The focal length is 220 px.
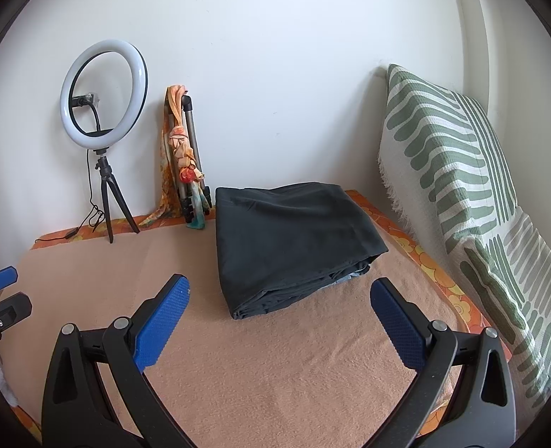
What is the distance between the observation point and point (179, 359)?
0.777 feet

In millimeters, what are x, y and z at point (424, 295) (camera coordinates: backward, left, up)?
(-314, -267, -131)

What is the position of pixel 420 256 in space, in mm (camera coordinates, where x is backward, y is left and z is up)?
(-402, -319, -75)

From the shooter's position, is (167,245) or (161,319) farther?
(167,245)

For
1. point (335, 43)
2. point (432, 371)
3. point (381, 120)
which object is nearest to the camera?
point (432, 371)

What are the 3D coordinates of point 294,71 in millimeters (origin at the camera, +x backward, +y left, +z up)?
(-457, -48, 385)

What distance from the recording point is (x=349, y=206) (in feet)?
1.152

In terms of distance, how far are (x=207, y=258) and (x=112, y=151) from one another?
398mm

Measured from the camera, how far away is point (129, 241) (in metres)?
0.453

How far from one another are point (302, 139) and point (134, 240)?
0.511m

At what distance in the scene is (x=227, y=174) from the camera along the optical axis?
0.566 meters

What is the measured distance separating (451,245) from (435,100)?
15.59 inches

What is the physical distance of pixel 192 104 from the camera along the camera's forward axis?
44.7 cm

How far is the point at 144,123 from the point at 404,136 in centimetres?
67.0

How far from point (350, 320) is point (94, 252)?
0.586 meters

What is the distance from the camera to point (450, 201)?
383 mm

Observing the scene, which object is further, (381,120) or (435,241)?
(381,120)

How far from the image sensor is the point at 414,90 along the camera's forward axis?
0.415 metres

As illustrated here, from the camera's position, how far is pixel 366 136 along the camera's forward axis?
59.5cm

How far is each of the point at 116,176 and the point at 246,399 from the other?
0.599 metres

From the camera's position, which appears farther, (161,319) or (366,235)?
(366,235)

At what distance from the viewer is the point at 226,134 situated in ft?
1.667

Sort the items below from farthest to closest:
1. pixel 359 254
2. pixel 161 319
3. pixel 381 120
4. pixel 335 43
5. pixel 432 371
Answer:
pixel 381 120 > pixel 335 43 > pixel 359 254 > pixel 161 319 > pixel 432 371
